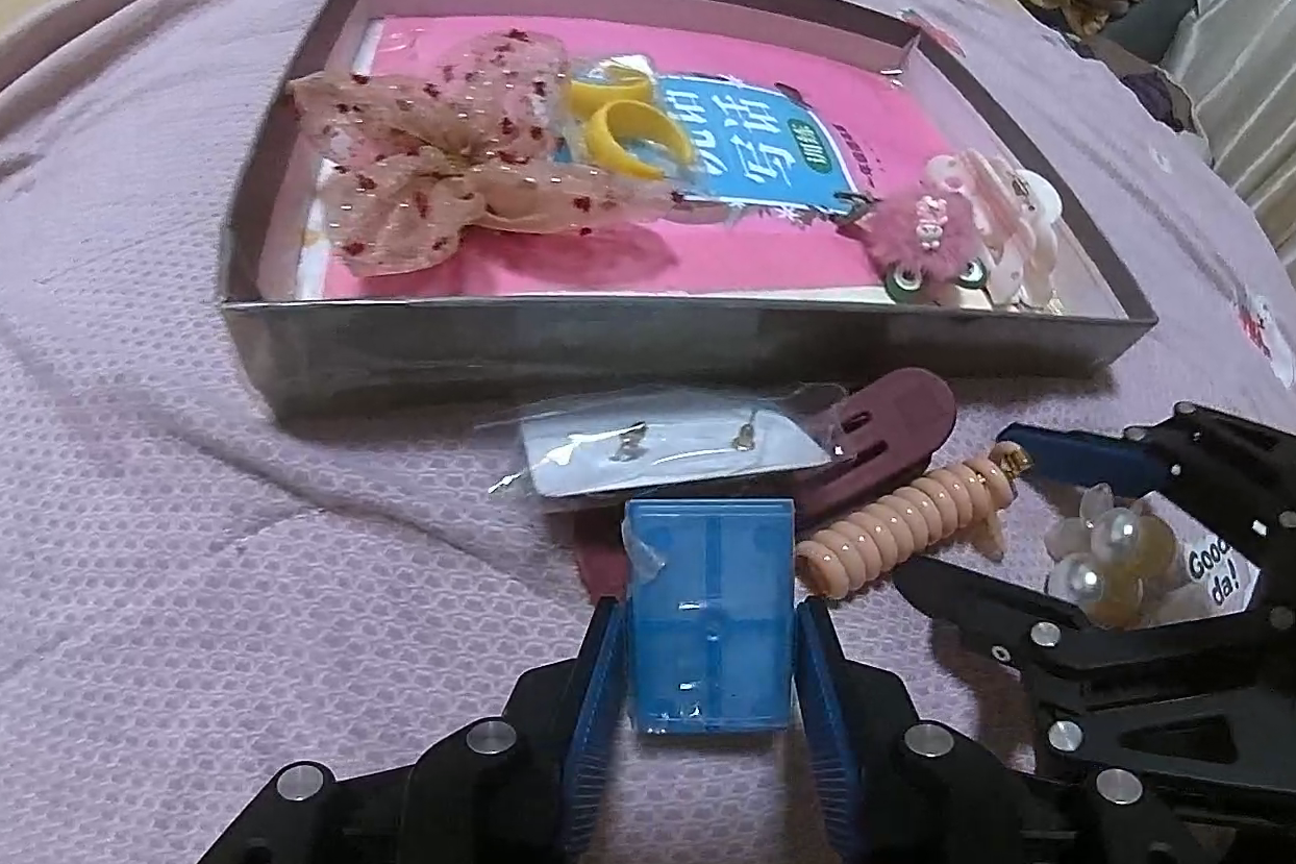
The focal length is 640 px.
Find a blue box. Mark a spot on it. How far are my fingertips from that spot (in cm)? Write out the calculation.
Where the fingertips would meet: at (705, 632), depth ≈ 13.1 cm
Blue box: at (711, 619), depth ≈ 11.0 cm
Ahead = object depth - fingertip depth = 11.0 - 13.1 = -2.1 cm
Right of the fingertips ≈ 0.1 cm
Down from the fingertips ≈ -0.8 cm
Straight-line distance = sqrt(ahead^2 + right^2 + down^2) = sqrt((-2.1)^2 + 0.1^2 + (-0.8)^2) = 2.2 cm
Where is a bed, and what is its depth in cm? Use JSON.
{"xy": [188, 531], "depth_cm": 10.7}
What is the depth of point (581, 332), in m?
0.129
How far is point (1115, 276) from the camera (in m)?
0.224
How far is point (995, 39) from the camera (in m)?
0.451
